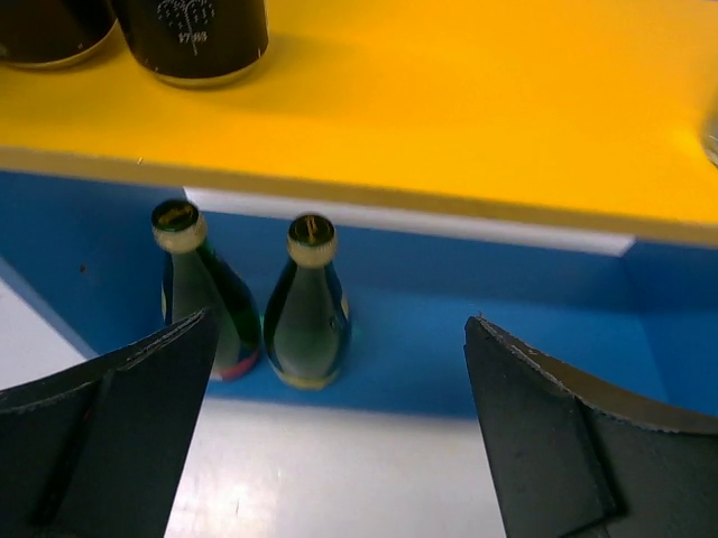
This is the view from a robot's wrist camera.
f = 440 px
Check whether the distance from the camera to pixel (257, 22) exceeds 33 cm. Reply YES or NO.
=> NO
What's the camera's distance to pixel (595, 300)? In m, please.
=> 0.463
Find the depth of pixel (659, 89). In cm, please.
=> 21.6
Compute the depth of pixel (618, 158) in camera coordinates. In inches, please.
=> 7.2
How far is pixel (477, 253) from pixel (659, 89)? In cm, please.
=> 27.5
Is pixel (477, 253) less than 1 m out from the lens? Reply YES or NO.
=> YES
